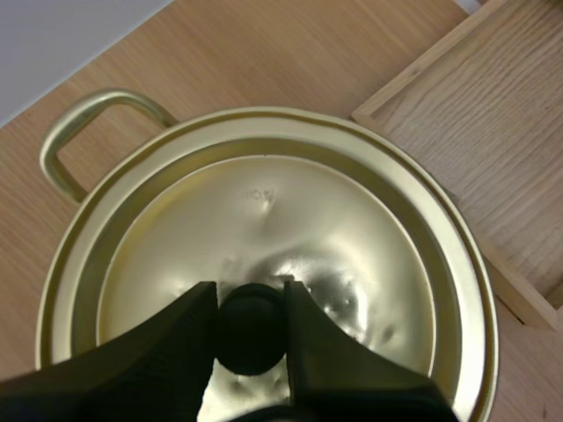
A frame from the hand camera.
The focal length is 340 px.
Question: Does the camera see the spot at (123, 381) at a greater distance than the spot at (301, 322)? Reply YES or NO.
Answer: NO

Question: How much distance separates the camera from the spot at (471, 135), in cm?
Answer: 21.0 cm

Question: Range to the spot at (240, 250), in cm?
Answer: 13.9 cm

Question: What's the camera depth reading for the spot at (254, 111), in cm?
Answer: 14.0 cm

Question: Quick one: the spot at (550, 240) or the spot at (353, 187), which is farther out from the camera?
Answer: The spot at (550, 240)

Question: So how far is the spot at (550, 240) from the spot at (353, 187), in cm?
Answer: 14.4 cm

